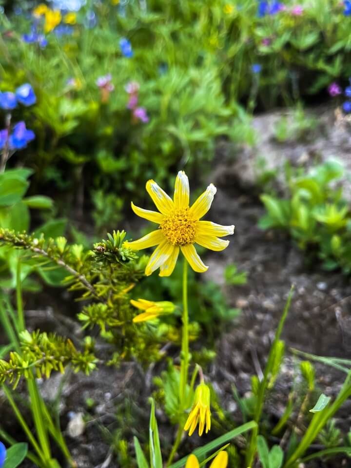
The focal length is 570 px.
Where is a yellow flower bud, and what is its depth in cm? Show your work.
Position in the image: (200, 411)
Edges: (199, 435), (204, 383)
Apparent size = √((204 - 199)² + (435 - 383)²) = 52 px
Physical size ≈ 1.8 cm
Depth = focal length · physical size / apparent size = 570 · 1.8 / 52 = 19.7 cm
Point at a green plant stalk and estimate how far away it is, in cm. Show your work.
Position in the image: (183, 365)
Edges: (168, 464), (186, 261)
Apparent size = √((186 - 168)² + (464 - 261)²) = 204 px
Physical size ≈ 7.8 cm
Depth = focal length · physical size / apparent size = 570 · 7.8 / 204 = 21.8 cm
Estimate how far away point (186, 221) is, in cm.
19.7
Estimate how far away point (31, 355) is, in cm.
21.5
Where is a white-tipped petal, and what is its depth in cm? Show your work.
Position in the image: (181, 190)
Edges: (181, 207), (182, 170)
Apparent size = √((182 - 181)² + (207 - 170)²) = 37 px
Physical size ≈ 1.3 cm
Depth = focal length · physical size / apparent size = 570 · 1.3 / 37 = 20.0 cm
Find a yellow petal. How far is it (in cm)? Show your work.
Position in the image: (146, 241)
Edges: (126, 246), (163, 235)
Apparent size = √((163 - 126)² + (246 - 235)²) = 39 px
Physical size ≈ 1.3 cm
Depth = focal length · physical size / apparent size = 570 · 1.3 / 39 = 19.0 cm
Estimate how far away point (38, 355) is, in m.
0.218
